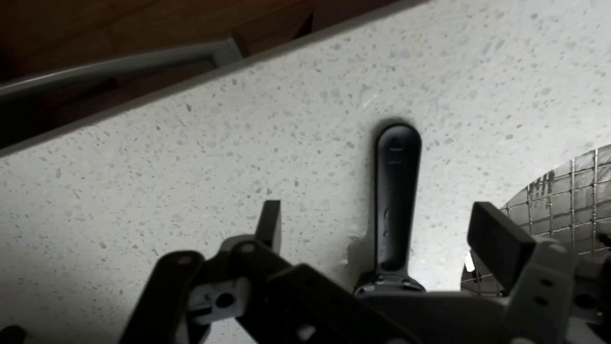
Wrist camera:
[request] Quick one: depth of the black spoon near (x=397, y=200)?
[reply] 7.5 inches or so.
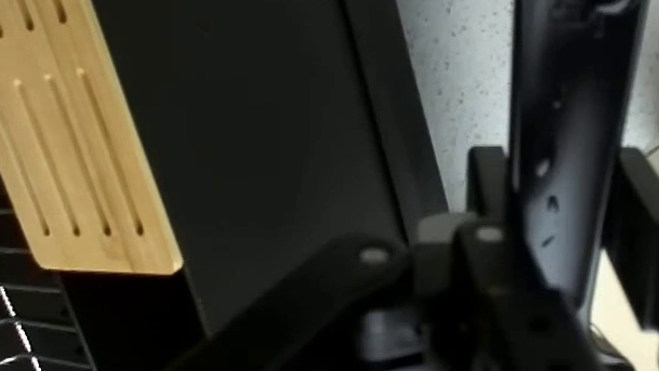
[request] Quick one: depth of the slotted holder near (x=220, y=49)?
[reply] 9.0 inches or so.
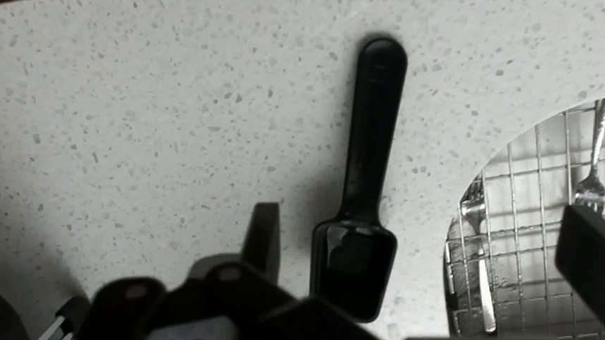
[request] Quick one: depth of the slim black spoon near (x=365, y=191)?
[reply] 10.5 inches or so.
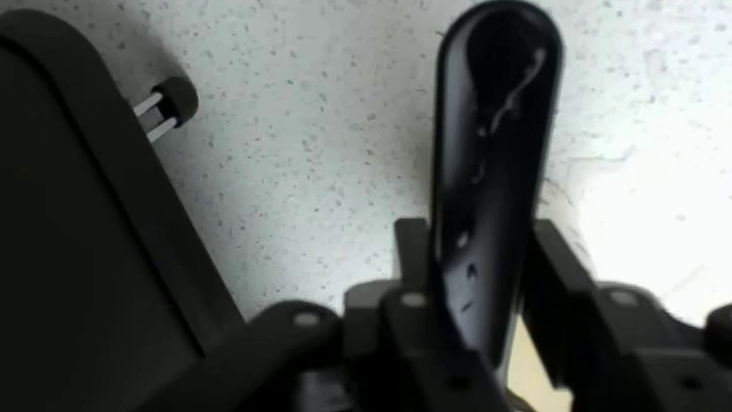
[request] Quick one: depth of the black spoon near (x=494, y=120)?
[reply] 4.9 inches or so.
